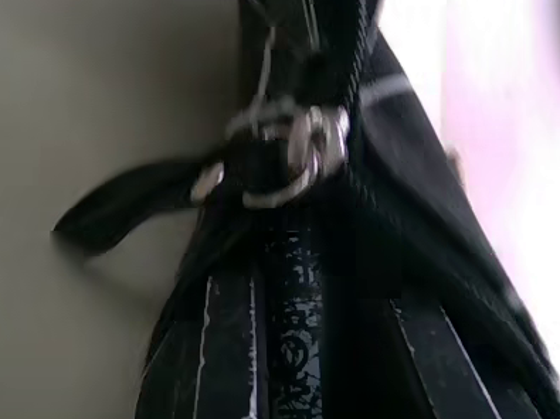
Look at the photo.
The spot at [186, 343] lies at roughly 6.4 cm from the camera.
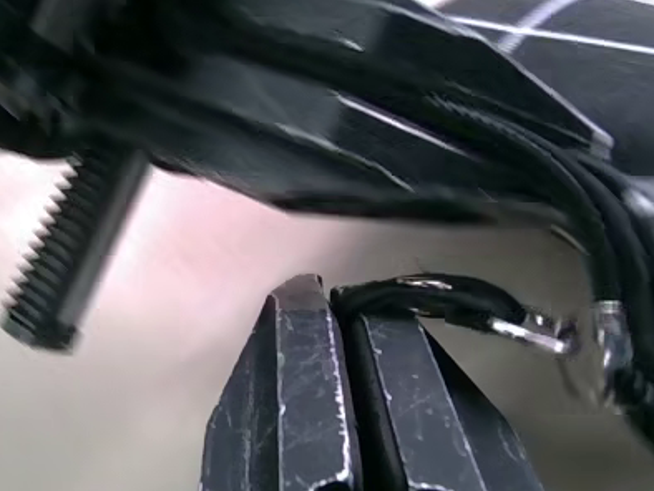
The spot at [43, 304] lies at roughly 10.5 cm from the camera.
